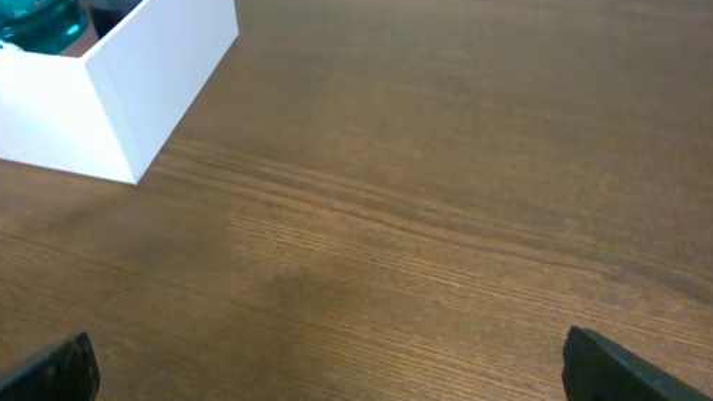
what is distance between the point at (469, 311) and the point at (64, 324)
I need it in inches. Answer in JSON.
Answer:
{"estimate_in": 8.1}
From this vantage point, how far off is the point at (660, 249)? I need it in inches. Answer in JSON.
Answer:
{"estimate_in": 10.9}
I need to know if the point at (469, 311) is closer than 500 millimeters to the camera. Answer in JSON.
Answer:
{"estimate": true}
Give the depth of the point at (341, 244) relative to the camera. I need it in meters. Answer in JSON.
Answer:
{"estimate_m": 0.265}
